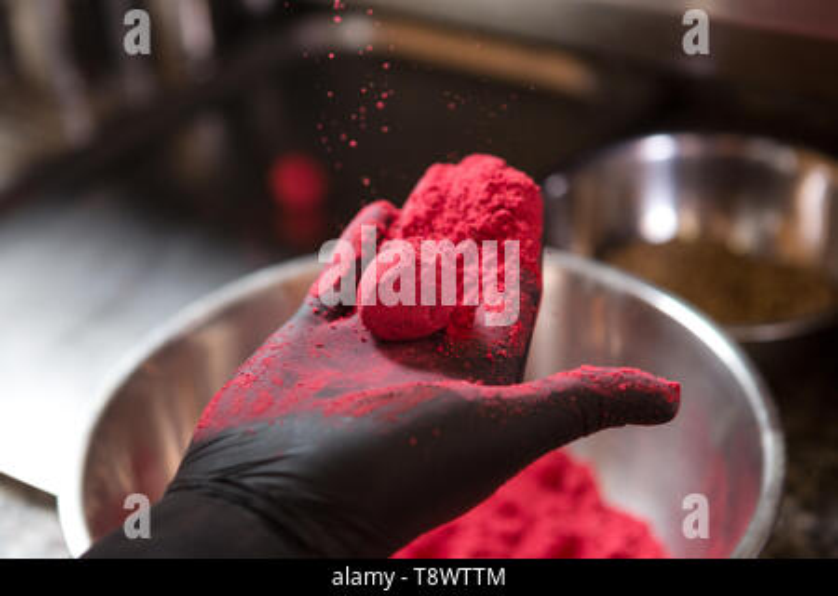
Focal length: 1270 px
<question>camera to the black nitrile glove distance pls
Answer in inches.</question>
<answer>15.4 inches</answer>
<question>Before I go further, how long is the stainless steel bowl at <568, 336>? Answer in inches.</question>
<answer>11.0 inches</answer>
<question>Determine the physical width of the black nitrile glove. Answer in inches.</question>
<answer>4.0 inches</answer>
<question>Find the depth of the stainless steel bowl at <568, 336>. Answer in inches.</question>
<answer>22.1 inches</answer>
